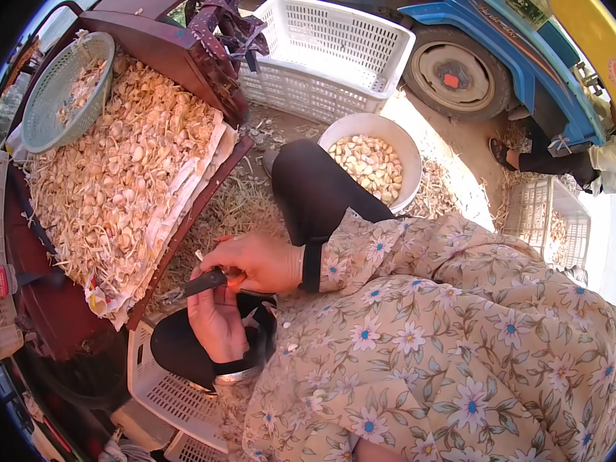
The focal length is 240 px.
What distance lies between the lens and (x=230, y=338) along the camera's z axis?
278 mm

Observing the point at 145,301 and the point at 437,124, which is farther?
the point at 437,124

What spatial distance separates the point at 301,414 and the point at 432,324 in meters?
0.130

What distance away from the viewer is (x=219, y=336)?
10.46 inches

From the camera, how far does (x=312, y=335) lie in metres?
0.224

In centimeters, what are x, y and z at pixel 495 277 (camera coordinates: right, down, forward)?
(15.0, 3.7, 14.3)

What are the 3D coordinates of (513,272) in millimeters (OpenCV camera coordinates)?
(159, 32, 130)

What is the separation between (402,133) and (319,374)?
0.589 metres

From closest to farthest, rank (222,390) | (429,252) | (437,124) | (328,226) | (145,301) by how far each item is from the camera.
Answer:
(429,252), (222,390), (328,226), (145,301), (437,124)

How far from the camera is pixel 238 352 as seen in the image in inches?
10.78

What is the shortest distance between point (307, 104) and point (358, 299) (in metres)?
0.705

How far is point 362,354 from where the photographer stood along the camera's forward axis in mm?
173

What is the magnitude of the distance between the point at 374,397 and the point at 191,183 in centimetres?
40.5

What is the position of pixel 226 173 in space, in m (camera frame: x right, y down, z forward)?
(-0.153, -0.107, 0.413)

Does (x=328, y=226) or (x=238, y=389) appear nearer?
(x=238, y=389)

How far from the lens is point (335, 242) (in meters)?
0.285

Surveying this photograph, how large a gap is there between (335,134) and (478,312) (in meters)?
0.578

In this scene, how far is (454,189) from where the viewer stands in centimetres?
79.9

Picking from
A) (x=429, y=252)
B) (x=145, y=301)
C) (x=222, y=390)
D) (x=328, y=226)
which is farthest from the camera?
(x=145, y=301)

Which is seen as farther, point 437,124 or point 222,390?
point 437,124

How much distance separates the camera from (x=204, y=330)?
0.267 meters

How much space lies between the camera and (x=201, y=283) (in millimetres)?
232

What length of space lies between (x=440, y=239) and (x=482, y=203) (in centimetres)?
86.7
